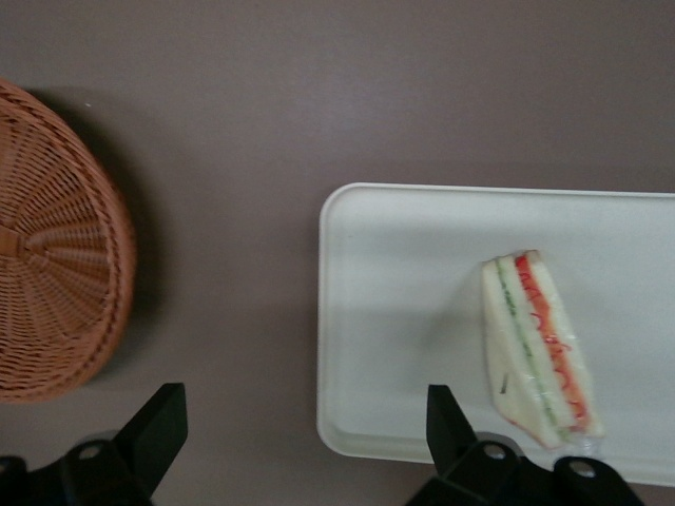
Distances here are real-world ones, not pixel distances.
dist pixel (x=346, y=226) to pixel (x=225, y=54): 17.4 centimetres
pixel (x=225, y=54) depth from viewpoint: 33.7 centimetres
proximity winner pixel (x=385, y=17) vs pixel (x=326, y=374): Pixel (x=385, y=17)
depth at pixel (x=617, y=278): 34.2 centimetres
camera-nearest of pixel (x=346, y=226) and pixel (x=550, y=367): Pixel (x=550, y=367)
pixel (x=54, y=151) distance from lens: 35.6 centimetres
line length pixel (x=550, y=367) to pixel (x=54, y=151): 44.0 centimetres
